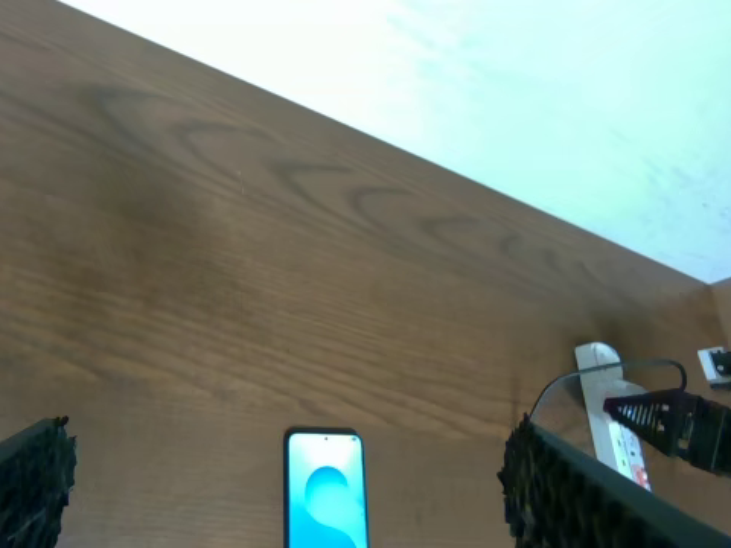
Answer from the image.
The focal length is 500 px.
Input: Straight-line distance, gripper fingertips to the phone in cm? Number only.
Output: 34.9
